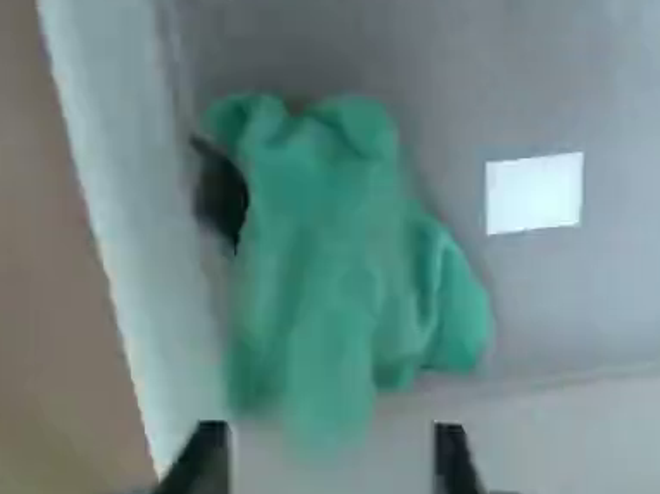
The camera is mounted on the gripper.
The 3D distance between the spot at x=243, y=439 and the spot at x=28, y=324 comes to 116mm.
The estimated depth of the spot at x=574, y=348 from the camera is 344mm.
The spot at x=647, y=475 lies at a distance from the spot at x=574, y=348 of about 69mm.
Looking through the camera, the spot at x=307, y=176 is about 248mm away.
The direct distance between the spot at x=429, y=410 and the spot at x=454, y=88 works out to 171mm.
From the lens, the spot at x=28, y=324 is about 316mm away.
The spot at x=454, y=88 lies at roughly 278mm from the camera.
